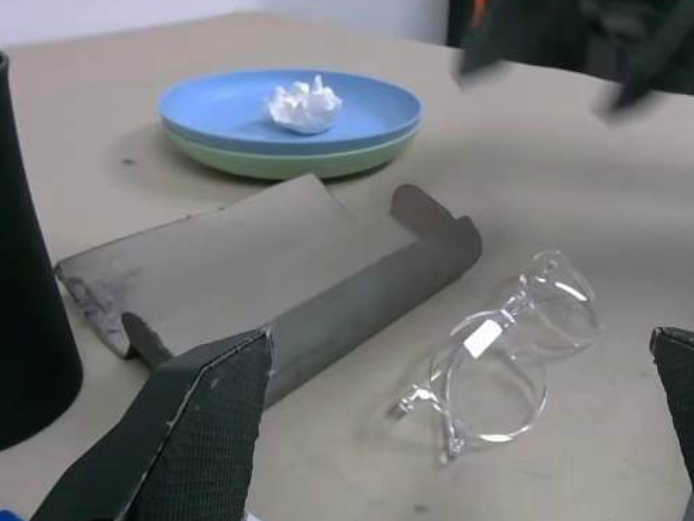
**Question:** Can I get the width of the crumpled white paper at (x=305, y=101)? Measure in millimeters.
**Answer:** 46 mm.

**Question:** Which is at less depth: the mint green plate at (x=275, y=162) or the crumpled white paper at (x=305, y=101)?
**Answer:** The mint green plate.

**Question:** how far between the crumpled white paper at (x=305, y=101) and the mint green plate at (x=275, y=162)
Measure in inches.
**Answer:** 3.5 in.

